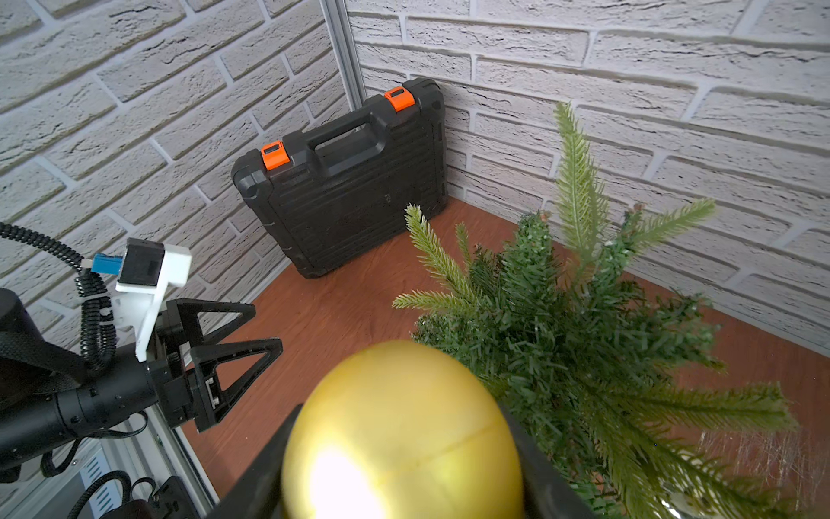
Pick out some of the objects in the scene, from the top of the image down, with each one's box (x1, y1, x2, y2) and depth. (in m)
- black plastic tool case: [232, 78, 447, 278]; 0.528 m
- green artificial Christmas tree: [394, 105, 795, 519]; 0.172 m

